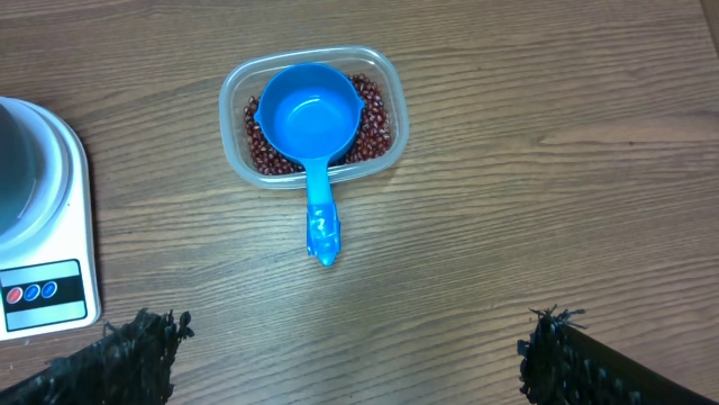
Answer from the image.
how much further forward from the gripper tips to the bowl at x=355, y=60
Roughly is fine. 11 inches in the pointing direction.
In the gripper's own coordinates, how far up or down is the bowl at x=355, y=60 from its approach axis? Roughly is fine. Move the gripper 2 inches up.
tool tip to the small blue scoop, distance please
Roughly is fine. It measures 11 inches.
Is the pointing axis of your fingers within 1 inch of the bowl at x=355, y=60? no
